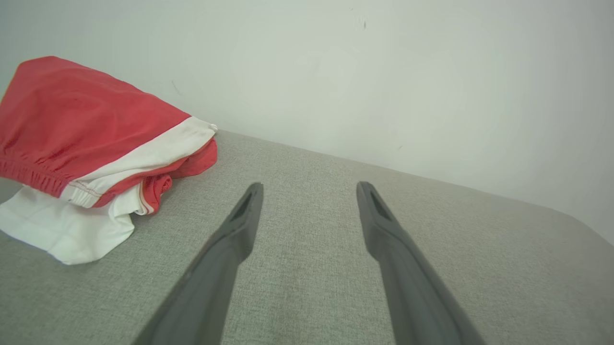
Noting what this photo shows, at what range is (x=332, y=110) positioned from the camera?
23.10 inches

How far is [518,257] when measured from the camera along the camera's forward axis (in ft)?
1.019

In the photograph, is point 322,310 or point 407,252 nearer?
point 407,252

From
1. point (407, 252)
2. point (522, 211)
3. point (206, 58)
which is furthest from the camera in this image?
point (206, 58)

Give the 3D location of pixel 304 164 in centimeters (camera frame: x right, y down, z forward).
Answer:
(-0.4, -3.3, 40.2)

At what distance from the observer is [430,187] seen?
1.453 ft

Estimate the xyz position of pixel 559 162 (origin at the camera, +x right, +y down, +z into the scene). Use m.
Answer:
(0.722, -0.060, 0.630)

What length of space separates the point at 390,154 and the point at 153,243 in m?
0.583

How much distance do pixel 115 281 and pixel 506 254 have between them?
445 millimetres

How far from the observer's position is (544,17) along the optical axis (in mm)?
468

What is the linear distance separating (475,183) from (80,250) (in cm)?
83.7

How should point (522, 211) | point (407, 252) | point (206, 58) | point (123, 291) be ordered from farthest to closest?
point (206, 58) > point (522, 211) > point (123, 291) > point (407, 252)

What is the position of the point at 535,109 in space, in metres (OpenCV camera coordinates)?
(0.582, -0.188, 0.565)

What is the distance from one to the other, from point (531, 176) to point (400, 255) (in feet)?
2.812

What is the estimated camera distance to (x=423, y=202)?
1.240ft

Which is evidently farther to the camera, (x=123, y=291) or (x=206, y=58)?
(x=206, y=58)

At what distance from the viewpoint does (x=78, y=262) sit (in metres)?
0.170

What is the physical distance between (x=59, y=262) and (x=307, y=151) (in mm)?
364

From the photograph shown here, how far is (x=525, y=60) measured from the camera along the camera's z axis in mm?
512

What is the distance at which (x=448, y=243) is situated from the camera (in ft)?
0.985

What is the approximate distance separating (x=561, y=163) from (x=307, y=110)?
2.433 ft

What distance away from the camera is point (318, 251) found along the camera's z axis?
244 mm

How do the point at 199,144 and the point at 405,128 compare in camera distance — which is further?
the point at 405,128
